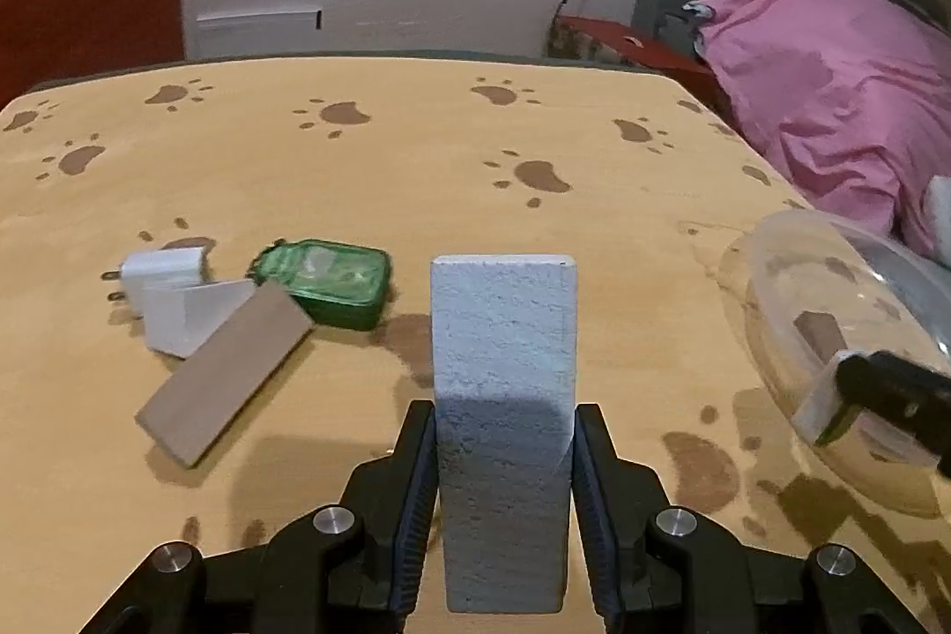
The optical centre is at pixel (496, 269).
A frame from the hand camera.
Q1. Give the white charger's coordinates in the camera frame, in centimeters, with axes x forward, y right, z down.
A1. (22.0, -16.0, -0.1)

